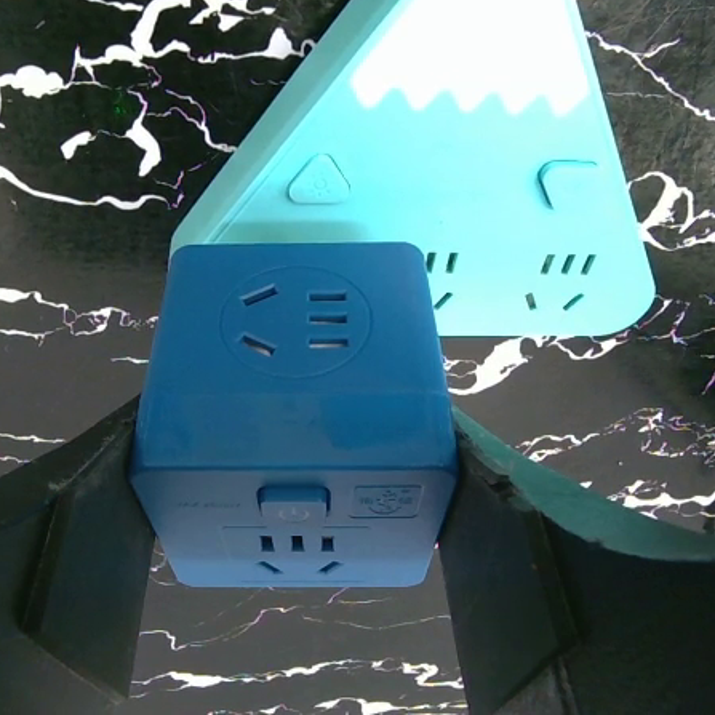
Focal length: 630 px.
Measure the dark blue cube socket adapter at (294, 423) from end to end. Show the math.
True size ~ 7.7 cm
Edges: (294, 245), (294, 586)
Size in the image = 586 - 245 = 341 px
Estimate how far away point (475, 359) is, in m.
0.240
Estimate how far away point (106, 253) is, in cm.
20.6
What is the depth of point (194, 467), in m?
0.111
